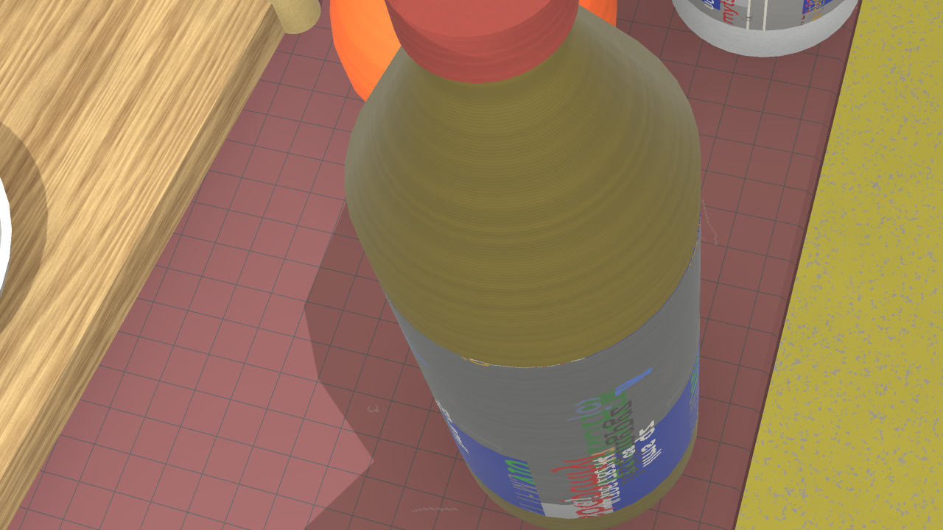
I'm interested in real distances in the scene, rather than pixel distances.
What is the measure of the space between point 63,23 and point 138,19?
2.5 centimetres

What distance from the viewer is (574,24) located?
0.795 feet

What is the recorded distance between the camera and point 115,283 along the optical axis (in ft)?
1.434

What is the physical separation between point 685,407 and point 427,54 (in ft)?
0.539

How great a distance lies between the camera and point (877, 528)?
108.6cm

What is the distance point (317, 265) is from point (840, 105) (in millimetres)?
873

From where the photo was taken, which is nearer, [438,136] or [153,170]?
[438,136]

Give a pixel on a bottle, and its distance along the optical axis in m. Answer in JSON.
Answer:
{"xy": [539, 248], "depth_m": 0.256}

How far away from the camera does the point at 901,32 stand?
1.255 meters

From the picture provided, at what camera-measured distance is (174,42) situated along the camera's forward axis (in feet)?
1.538

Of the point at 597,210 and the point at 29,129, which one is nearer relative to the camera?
the point at 597,210

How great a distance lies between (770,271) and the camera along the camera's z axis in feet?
1.401

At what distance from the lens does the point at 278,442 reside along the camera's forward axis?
0.426 meters

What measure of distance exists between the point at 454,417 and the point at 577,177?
111 millimetres

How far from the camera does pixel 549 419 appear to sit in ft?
1.035

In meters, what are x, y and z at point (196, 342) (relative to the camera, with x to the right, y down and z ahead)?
(-0.083, 0.023, 0.443)

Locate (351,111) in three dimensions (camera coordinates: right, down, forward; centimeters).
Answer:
(-3.8, -4.9, 46.9)
